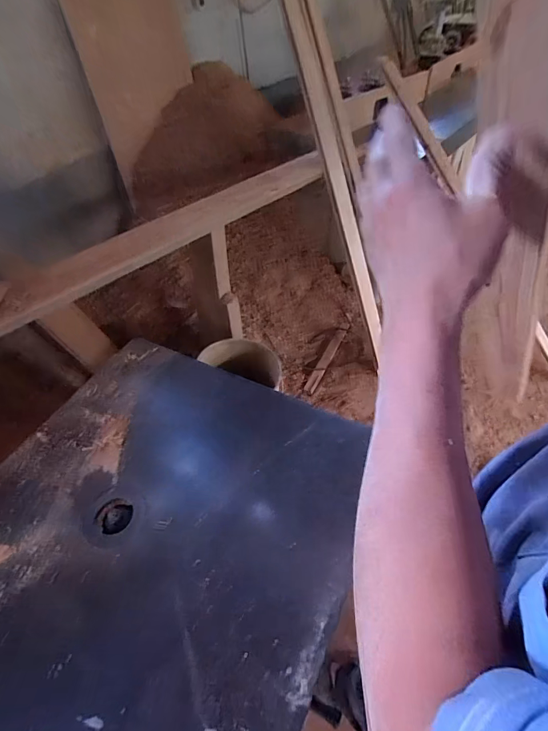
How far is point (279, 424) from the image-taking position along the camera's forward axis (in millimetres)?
658

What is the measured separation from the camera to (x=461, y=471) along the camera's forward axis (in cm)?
20.6

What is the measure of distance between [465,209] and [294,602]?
48.1 cm

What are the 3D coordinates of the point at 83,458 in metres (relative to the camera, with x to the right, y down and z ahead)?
(-0.314, 0.153, 0.623)

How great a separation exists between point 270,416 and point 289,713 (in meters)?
0.386

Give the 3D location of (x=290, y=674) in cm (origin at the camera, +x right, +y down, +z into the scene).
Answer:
(1.9, 35.4, 43.3)

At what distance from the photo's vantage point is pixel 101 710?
0.420 meters

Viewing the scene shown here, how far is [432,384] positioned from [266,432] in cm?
45.1

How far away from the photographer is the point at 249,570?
1.664ft

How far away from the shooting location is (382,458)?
22.2 centimetres

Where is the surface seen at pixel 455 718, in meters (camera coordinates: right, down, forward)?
(0.071, 0.138, 0.148)

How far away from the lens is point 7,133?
1.353 metres

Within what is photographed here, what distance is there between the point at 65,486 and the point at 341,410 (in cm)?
117.4

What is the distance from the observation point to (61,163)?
149.5 cm

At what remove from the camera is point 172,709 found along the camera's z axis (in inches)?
16.30

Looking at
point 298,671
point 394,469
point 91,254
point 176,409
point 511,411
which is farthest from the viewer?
point 511,411

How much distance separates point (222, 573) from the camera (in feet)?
1.657

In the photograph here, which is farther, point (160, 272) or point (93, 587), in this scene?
point (160, 272)

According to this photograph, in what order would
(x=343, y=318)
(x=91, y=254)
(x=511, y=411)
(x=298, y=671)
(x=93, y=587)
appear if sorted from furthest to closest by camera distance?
(x=343, y=318)
(x=511, y=411)
(x=91, y=254)
(x=93, y=587)
(x=298, y=671)

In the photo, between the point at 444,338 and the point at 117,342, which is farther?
the point at 117,342

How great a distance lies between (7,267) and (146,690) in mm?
1709

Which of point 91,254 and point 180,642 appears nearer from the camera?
point 180,642

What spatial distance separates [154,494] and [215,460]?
0.104m
